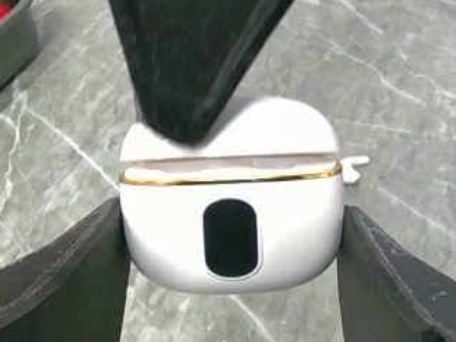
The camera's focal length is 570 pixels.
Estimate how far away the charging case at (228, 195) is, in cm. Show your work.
True size ≈ 5.1 cm
Opposite edges: (120, 195), (342, 195)
Apparent size = 342 − 120 = 222 px
Depth = focal length × true size / apparent size = 570 × 5.1 / 222 = 13.1 cm
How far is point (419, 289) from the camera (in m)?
0.092
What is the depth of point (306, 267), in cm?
13.2
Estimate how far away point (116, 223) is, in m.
0.127
